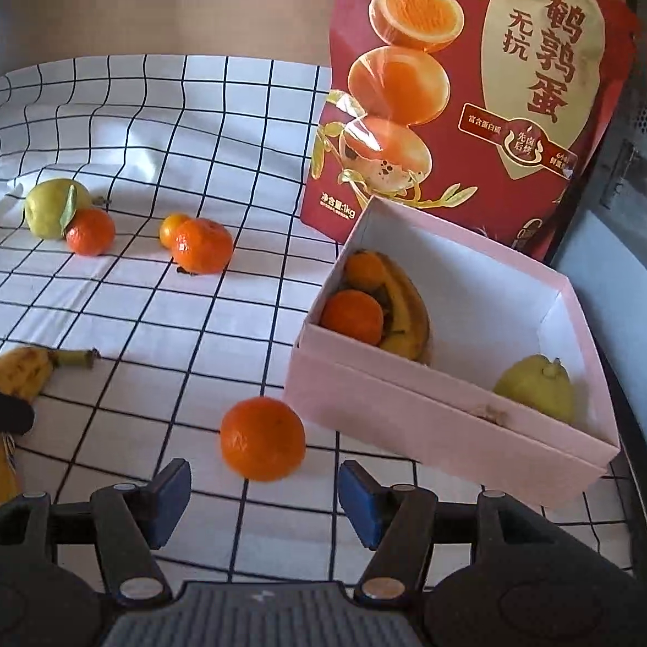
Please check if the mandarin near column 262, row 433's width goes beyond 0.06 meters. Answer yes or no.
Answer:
No.
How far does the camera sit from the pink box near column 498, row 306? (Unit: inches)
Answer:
~12.9 inches.
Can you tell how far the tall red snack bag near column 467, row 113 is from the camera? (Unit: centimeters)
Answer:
~25.3 centimeters.
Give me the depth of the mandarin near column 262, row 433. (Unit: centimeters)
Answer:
~19.0 centimeters.
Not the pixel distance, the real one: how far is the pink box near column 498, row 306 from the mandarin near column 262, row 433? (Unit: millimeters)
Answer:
~269 millimeters.
